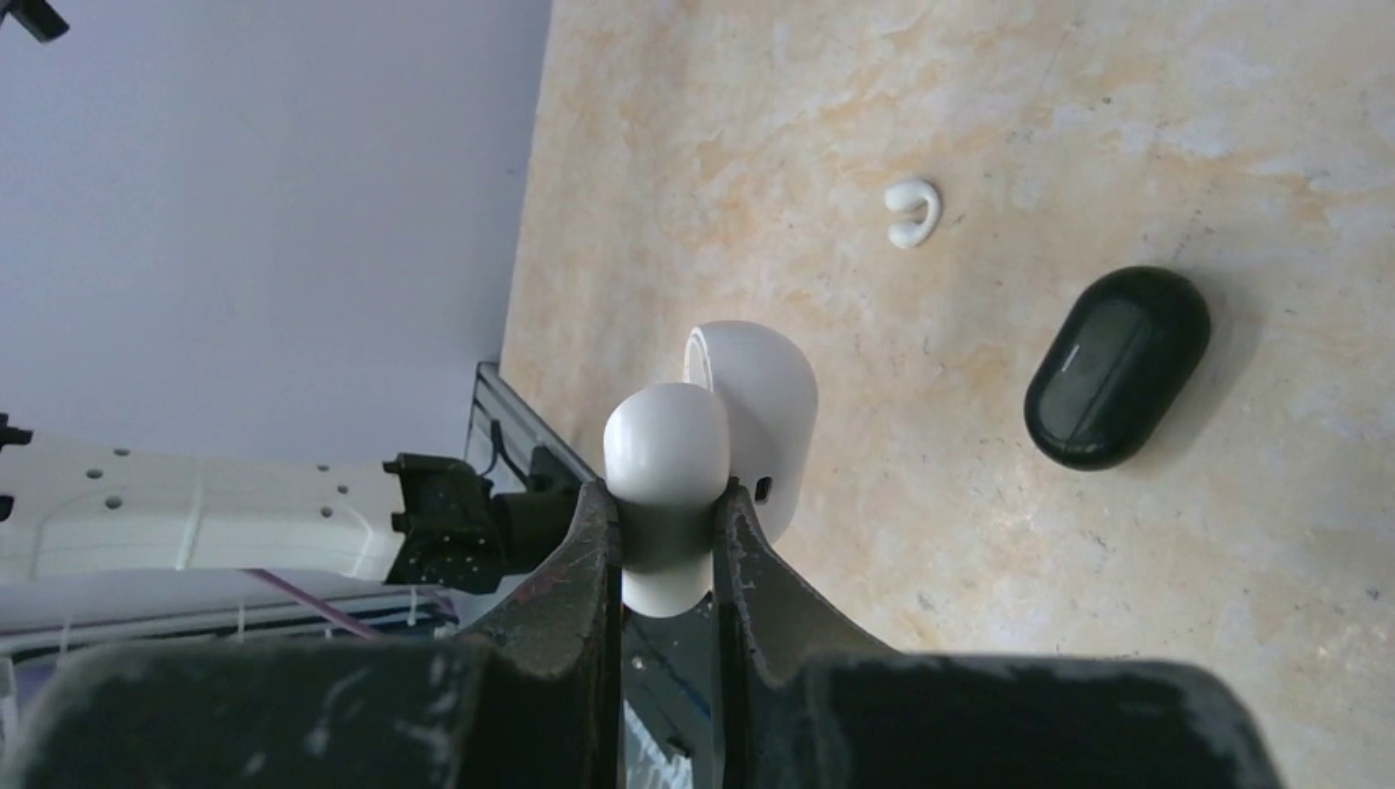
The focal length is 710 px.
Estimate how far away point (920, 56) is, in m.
0.305
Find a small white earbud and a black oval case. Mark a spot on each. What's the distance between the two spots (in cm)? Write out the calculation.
Small white earbud: pixel (913, 193), depth ≈ 29.6 cm
Black oval case: pixel (1130, 341), depth ≈ 20.8 cm
Offset in the image plane ≈ 7.9 cm
Depth offset = 29.6 − 20.8 = 8.8 cm
Straight-line distance = √(offset in the image plane² + depth offset²) = √(7.9² + 8.8²) = 11.8 cm
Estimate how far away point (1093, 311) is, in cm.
21.9
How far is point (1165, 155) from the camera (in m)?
0.223
